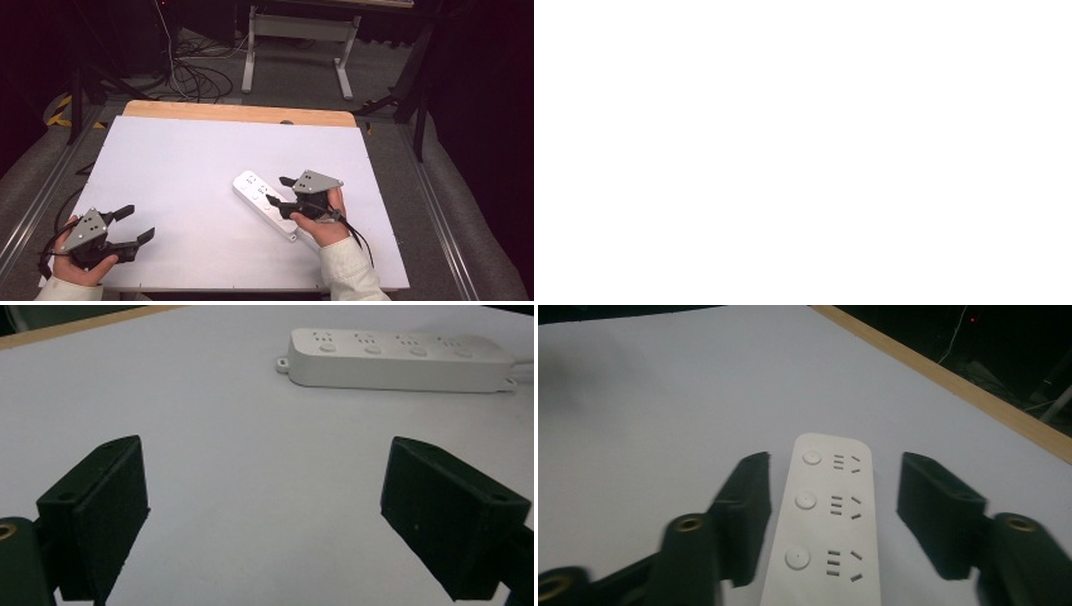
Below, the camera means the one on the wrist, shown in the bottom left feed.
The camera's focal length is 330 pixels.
**Depth to the strip at (400, 357), please. Give it in centimetres. Answer in a sentence.**
I'd estimate 30.2 centimetres.

**How long is the strip at (400, 357) please? Give it in centimetres. Tell me briefly.**
close to 20.6 centimetres

